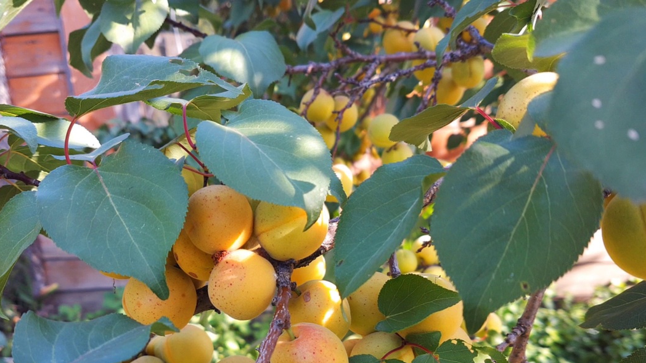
The surface at (x=579, y=147) is at a depth of 0.21 m.
The range from the camera to the surface at (x=155, y=217) is 0.31 m.
The green leaf at (x=511, y=219) has a depth from the camera of 0.26 m.
The camera sees the yellow apricot at (x=310, y=362) at a depth of 0.33 m.
Looking through the camera, the surface at (x=143, y=233) is about 0.30 m away.
The surface at (x=593, y=82) appears at a camera distance of 0.21 m.
